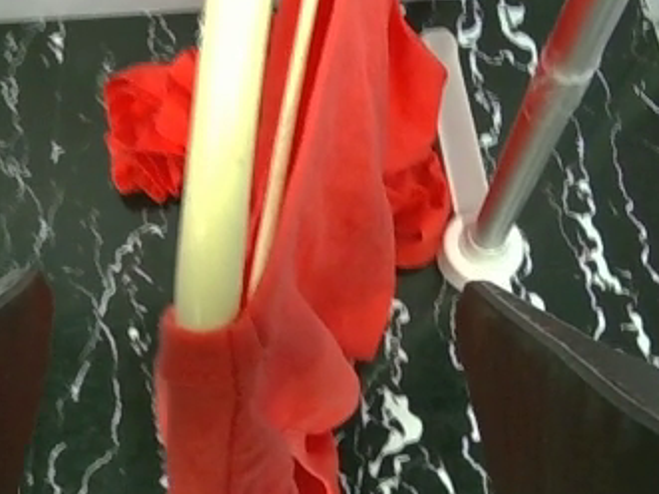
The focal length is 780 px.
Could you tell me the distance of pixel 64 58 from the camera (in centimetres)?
63.2

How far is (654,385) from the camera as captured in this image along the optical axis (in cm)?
9.8

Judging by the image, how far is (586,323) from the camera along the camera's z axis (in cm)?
58.3

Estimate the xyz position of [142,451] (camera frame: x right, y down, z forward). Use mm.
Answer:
(-127, 138, 527)

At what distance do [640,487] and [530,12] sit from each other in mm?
655

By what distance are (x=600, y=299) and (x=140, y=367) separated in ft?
1.10

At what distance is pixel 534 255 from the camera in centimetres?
59.8

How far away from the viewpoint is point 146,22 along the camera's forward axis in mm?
650

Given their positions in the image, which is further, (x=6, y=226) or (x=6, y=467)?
(x=6, y=226)

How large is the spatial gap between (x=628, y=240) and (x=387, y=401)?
223mm

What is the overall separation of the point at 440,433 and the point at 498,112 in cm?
26.1

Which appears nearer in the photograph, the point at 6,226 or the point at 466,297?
the point at 466,297

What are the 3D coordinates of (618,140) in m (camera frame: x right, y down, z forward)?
(0.229, -0.086, 0.640)

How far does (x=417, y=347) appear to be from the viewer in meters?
0.57

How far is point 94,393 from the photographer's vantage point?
1.764 ft

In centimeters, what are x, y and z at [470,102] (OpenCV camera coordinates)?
(11.4, -11.8, 64.3)

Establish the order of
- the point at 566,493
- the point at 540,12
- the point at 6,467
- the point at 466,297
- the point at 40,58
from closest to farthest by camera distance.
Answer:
the point at 566,493 < the point at 6,467 < the point at 466,297 < the point at 40,58 < the point at 540,12

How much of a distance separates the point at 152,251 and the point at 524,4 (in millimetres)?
385

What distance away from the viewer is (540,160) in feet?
1.41

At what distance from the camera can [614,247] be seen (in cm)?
60.6

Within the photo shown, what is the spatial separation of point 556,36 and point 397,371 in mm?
289

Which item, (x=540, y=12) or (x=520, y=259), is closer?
(x=520, y=259)

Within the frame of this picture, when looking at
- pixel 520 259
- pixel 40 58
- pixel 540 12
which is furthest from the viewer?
pixel 540 12
